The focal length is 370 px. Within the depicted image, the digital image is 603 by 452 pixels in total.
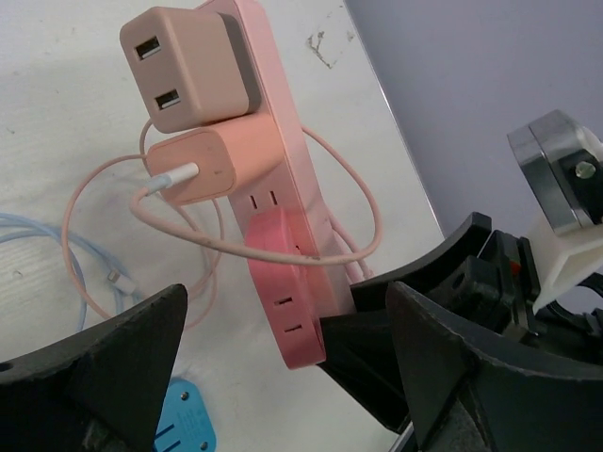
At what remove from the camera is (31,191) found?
238mm

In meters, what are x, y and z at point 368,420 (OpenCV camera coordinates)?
(0.065, 0.203, 0.387)

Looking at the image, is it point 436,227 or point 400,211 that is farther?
point 436,227

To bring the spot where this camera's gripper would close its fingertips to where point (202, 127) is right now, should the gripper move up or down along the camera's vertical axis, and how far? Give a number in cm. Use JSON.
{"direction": "up", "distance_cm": 6.3}

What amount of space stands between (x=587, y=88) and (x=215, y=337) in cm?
47.6

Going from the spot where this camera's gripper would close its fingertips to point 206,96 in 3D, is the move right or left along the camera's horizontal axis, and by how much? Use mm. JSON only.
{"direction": "left", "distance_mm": 30}

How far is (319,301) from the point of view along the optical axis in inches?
7.81

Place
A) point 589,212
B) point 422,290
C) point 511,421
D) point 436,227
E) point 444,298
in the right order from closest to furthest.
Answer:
point 511,421 < point 589,212 < point 444,298 < point 422,290 < point 436,227

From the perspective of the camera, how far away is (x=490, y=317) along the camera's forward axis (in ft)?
0.46

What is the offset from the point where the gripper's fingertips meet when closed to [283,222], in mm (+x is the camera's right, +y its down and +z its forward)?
(-4, -27, 29)

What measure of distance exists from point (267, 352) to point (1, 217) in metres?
0.22

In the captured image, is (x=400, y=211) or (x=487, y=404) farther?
(x=400, y=211)

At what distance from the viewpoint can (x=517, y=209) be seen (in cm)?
51.2

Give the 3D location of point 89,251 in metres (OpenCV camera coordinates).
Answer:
(-0.151, 0.016, 0.253)

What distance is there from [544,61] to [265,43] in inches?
16.01

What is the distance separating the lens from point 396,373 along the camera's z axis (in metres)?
0.18

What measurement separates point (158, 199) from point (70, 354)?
0.734 feet

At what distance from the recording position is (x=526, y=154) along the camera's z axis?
5.20 inches

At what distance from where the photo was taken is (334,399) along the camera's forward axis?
36.3 centimetres

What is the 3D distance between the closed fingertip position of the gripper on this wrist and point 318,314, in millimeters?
60

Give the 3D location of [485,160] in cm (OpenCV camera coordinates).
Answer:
(25.0, -9.6, 51.2)

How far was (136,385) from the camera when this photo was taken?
103 millimetres

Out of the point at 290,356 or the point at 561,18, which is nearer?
the point at 290,356

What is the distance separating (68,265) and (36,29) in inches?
6.63

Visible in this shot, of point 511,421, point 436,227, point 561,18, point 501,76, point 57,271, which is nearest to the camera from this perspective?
point 511,421

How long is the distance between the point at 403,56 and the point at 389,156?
15.8cm

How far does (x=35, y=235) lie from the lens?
0.772 feet
